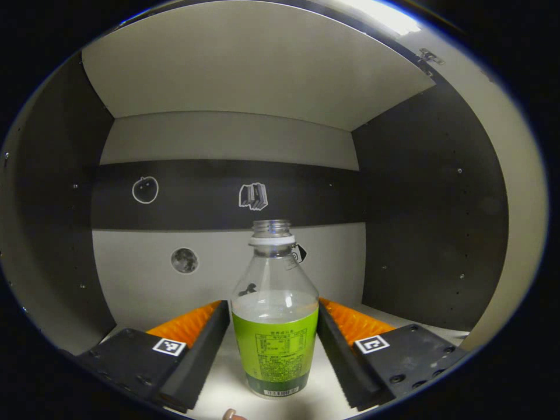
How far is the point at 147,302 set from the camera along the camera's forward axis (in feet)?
0.653

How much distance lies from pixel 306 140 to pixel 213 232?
23.7cm

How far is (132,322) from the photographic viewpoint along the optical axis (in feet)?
0.600

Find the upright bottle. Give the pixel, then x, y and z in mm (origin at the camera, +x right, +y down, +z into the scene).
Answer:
[275,326], at (-1, 81, 93)

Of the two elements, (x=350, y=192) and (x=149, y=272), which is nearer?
(x=149, y=272)

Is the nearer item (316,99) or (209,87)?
(209,87)

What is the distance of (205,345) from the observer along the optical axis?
75 millimetres

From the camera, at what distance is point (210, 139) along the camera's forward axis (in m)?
0.255

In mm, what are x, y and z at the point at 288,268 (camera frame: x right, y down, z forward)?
(6, 43, 116)

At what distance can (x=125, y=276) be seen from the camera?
0.631 feet

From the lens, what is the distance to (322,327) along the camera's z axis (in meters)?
0.106

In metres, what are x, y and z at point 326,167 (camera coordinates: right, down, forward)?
(0.084, -0.087, 0.320)

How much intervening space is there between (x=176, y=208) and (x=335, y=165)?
281 millimetres

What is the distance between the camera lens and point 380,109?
0.886 ft

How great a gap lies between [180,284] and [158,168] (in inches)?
7.65

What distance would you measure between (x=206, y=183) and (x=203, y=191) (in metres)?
0.013

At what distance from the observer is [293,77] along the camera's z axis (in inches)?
8.01

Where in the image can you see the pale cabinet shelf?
(228, 385)
